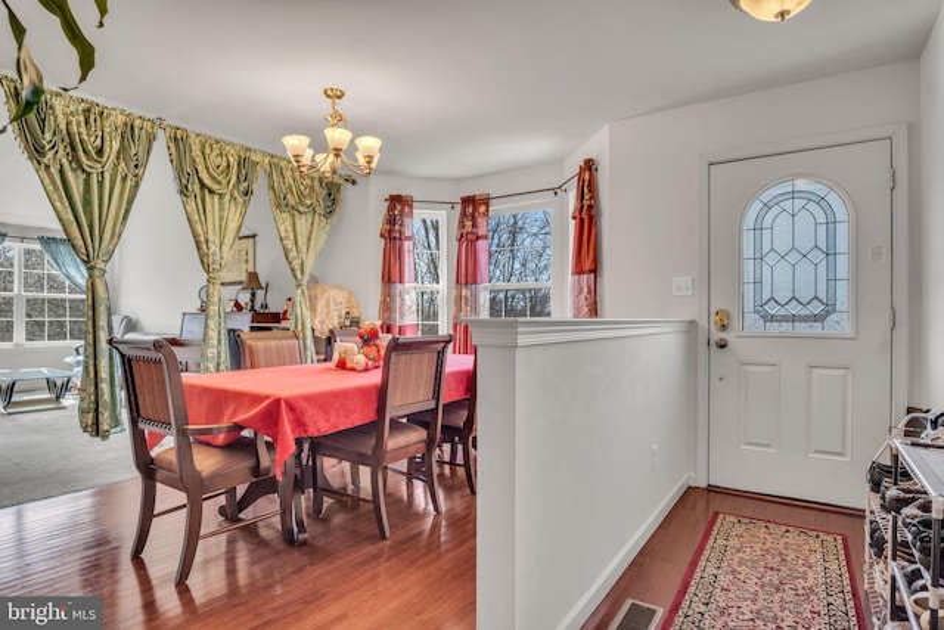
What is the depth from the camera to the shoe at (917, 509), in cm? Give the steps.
Edges: (900, 510), (931, 510)
Actual span across the line of sight ≈ 7.3 cm
Apparent span = 931 - 900 = 31 px
Focal length ≈ 520 px
Distance = focal length * actual span / apparent span = 520 * 7.3 / 31 = 122.5 cm
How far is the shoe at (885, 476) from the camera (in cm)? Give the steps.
Edges: (867, 478), (912, 478)
Actual span across the line of sight ≈ 15.6 cm
Apparent span = 912 - 867 = 45 px
Distance = focal length * actual span / apparent span = 520 * 15.6 / 45 = 180.3 cm
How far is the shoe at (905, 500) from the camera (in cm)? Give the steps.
Edges: (887, 511), (920, 491)
Actual span across the line of sight ≈ 10.1 cm
Apparent span = sqrt((920 - 887)^2 + (511 - 491)^2) = 39 px
Distance = focal length * actual span / apparent span = 520 * 10.1 / 39 = 134.7 cm
